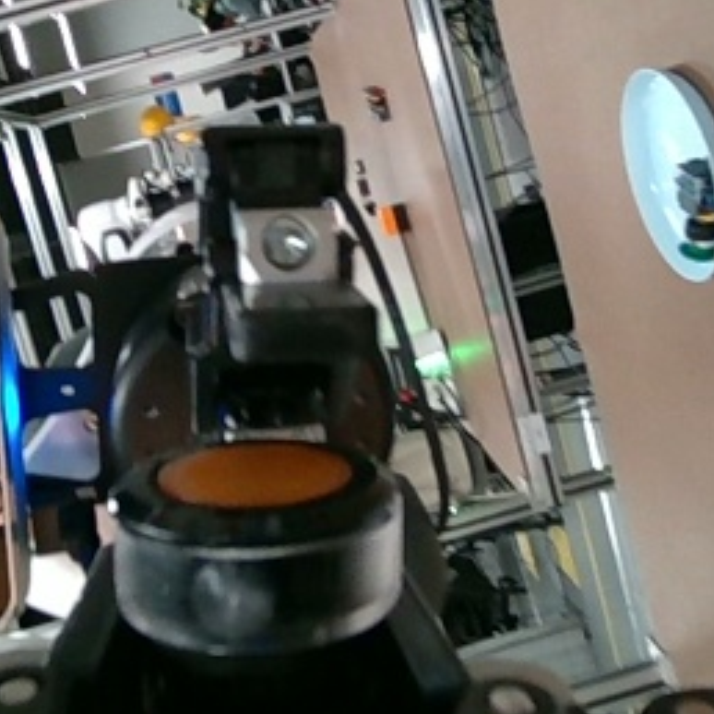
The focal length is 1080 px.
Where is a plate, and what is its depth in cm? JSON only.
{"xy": [671, 134], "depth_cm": 87.4}
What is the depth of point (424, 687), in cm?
11.6
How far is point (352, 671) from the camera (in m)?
0.123
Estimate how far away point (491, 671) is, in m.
0.120
